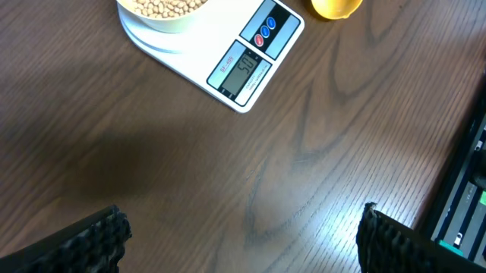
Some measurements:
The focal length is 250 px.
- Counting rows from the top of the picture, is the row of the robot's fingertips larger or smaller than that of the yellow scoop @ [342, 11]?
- The row number is larger for the robot's fingertips.
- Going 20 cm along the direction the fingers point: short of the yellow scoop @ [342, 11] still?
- yes
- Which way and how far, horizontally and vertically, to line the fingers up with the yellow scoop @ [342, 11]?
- The offset is 13.1 cm right and 7.9 cm up.
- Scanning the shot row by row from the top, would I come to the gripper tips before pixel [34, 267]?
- Yes.
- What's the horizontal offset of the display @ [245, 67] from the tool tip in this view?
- Estimate: 0.1 cm right.
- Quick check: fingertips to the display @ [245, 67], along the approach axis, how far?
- About 23.9 cm along the axis.
